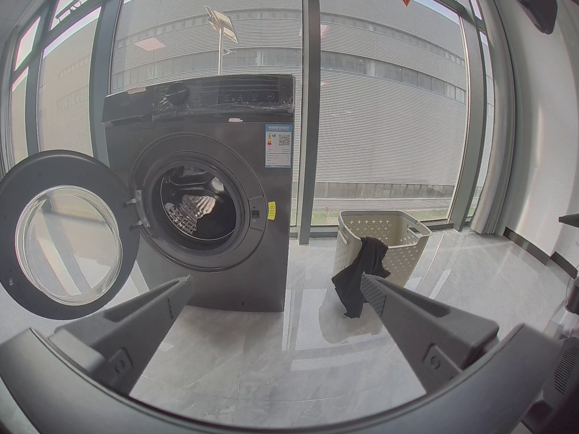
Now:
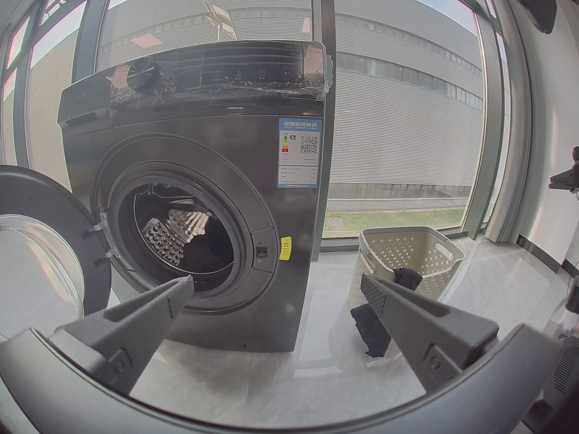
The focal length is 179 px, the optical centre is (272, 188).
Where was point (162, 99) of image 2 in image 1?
[191, 111]
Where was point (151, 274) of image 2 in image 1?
[172, 238]
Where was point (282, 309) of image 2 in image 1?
[271, 264]
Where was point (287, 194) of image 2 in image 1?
[271, 171]
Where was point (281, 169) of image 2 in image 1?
[267, 155]
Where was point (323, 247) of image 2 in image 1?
[312, 232]
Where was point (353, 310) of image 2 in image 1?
[333, 278]
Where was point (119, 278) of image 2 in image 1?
[144, 243]
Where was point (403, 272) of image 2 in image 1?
[368, 239]
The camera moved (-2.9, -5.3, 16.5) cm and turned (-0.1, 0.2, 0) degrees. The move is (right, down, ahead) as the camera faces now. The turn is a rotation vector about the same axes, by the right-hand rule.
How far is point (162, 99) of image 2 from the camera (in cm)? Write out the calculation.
Match in image 1: (191, 111)
Lens distortion: too large to triangulate
Depth by eye ~ 23.8 cm
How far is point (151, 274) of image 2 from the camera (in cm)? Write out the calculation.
Match in image 1: (172, 238)
Lens distortion: too large to triangulate
Depth by eye ~ 38.2 cm
